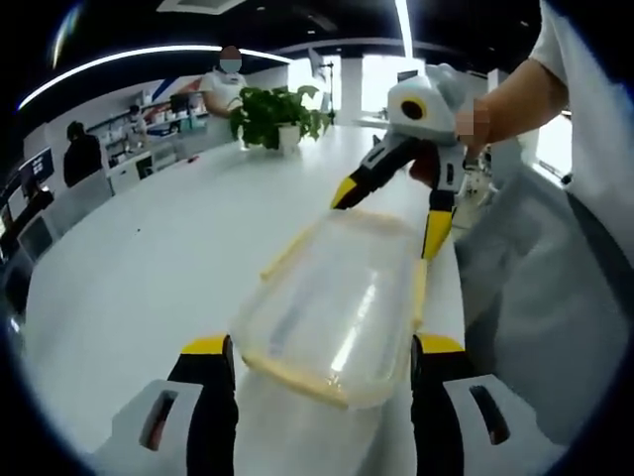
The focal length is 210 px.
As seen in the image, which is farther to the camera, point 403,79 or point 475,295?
point 403,79

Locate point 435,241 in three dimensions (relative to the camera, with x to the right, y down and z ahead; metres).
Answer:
(0.096, 0.002, 0.160)

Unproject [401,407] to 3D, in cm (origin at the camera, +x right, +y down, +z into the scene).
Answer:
(6.4, 13.5, 12.0)

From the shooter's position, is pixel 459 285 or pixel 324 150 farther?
pixel 324 150

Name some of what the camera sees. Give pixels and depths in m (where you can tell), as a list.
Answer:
- white table [149, 258]: 0.261 m
- clear plastic food container [332, 302]
- potted plant [280, 117]: 0.626 m

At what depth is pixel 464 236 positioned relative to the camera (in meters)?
0.293

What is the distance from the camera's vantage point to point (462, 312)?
0.626 feet

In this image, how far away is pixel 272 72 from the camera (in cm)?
463.5

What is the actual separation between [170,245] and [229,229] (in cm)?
11.3

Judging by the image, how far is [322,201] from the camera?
40.7 cm

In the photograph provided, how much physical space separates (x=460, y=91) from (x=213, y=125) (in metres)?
1.640

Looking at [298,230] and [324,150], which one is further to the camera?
[324,150]

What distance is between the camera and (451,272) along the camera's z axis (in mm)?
244

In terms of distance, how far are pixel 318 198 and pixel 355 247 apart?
0.727ft

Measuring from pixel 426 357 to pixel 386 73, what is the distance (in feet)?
19.447

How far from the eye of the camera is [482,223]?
25.4 centimetres

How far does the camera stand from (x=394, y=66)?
3.736m

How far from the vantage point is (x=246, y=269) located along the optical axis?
9.99 inches
